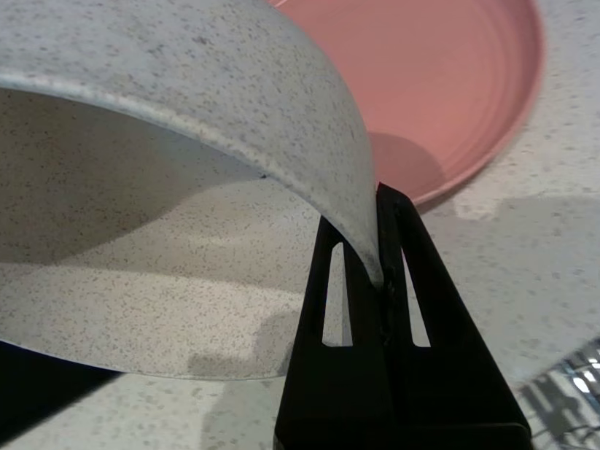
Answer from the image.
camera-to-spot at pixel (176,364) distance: 17.9 centimeters.
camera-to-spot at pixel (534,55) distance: 22.9 centimeters.
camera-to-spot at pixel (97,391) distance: 25.6 centimeters.
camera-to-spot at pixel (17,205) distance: 16.2 centimeters.
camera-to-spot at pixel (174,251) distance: 19.1 centimeters.
